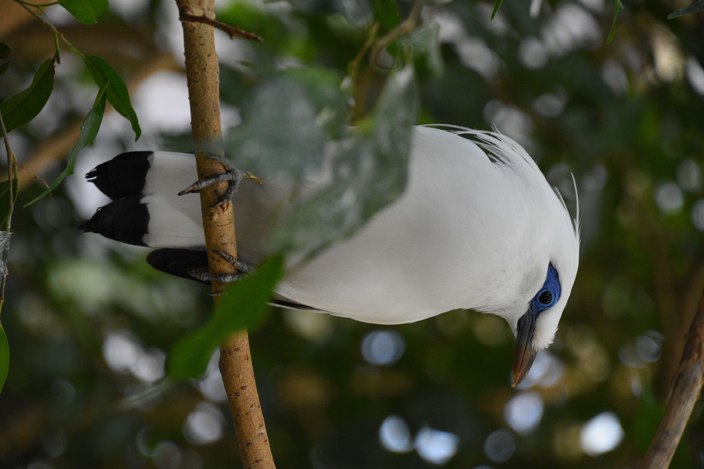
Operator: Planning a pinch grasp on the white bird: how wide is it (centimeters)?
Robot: 8.5
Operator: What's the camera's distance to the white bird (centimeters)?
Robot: 33.7
